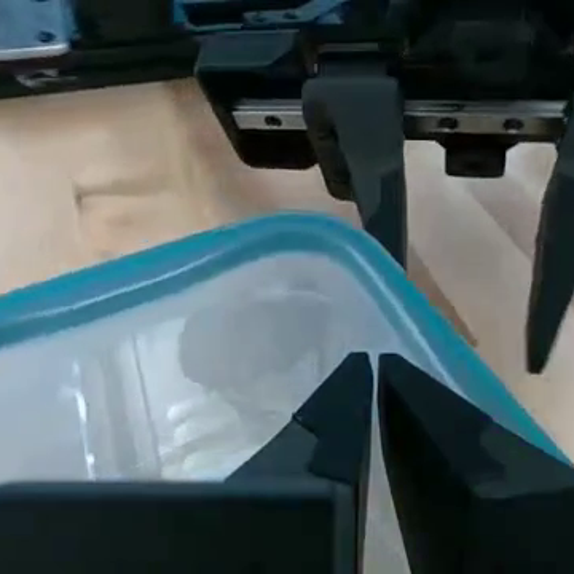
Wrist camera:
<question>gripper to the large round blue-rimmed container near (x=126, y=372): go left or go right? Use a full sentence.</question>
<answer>For alignment with the large round blue-rimmed container, the direction of travel is left.</answer>
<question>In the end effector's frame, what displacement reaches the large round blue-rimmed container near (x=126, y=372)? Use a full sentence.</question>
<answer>The fingertips will meet the large round blue-rimmed container near (x=126, y=372) after a gripper-frame move of 8.3 centimetres to the left, 3.4 centimetres down and 6.5 centimetres forward.</answer>
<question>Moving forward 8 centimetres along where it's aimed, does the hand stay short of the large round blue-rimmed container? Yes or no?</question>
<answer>No.</answer>
